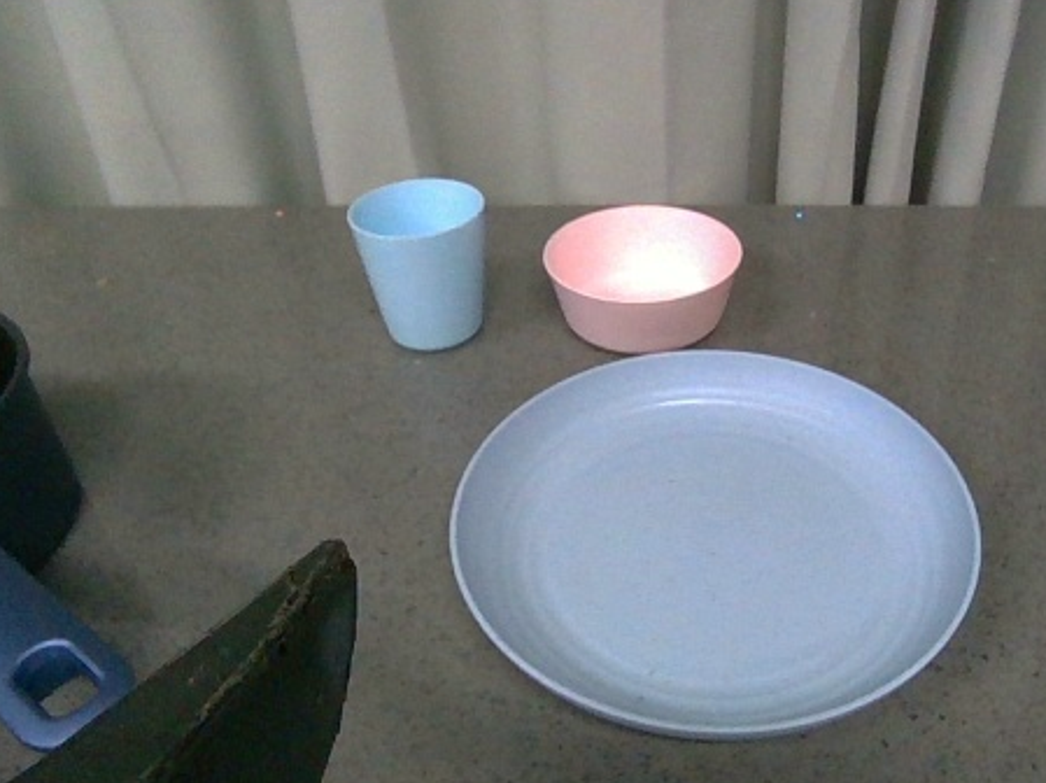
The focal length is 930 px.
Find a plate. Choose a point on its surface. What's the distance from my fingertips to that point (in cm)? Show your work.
Where the fingertips would meet: at (732, 562), depth ≈ 10.0 cm
Plate: at (714, 541), depth ≈ 41.6 cm
Ahead = object depth − fingertip depth = 41.6 − 10.0 = 31.6 cm
Right of the fingertips ≈ 1.6 cm
Down from the fingertips ≈ 6.2 cm
Distance = √(ahead² + right² + down²) = √(31.6² + 1.6² + 6.2²) = 32.2 cm
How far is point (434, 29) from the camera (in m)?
0.672
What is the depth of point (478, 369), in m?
0.547
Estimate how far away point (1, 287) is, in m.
0.628
